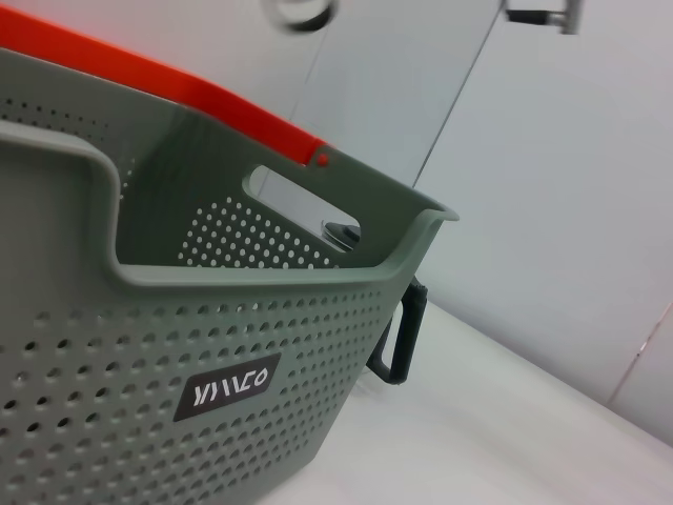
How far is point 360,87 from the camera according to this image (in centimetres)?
84.2

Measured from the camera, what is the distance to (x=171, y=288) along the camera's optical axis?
20.3cm

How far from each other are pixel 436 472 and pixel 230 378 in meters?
0.28

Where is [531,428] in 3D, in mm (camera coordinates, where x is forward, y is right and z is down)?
(661, 206, 176)

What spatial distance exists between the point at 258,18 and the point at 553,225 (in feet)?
1.64

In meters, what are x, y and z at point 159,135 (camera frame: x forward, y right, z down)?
(0.490, -0.130, -0.092)

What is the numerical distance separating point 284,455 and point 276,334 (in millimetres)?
111

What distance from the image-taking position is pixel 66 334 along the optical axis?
19.0cm

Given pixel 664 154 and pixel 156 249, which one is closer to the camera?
pixel 156 249

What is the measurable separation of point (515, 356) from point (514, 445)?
0.993 feet

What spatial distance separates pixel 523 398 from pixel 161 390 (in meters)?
0.59

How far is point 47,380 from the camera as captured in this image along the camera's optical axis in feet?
0.64

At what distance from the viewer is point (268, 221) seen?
48.6cm

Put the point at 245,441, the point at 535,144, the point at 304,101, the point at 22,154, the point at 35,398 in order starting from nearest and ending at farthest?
the point at 22,154 → the point at 35,398 → the point at 245,441 → the point at 304,101 → the point at 535,144

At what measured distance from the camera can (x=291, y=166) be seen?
47.4 centimetres

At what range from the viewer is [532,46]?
2.895ft

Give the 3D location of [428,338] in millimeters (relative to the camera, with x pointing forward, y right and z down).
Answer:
(793, 122, 101)

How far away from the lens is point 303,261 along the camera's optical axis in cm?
46.9

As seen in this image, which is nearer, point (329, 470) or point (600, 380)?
point (329, 470)

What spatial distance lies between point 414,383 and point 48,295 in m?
0.50

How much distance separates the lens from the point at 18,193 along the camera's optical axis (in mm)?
155

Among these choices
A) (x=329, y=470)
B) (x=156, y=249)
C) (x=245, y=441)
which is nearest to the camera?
(x=245, y=441)

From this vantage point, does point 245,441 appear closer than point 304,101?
Yes
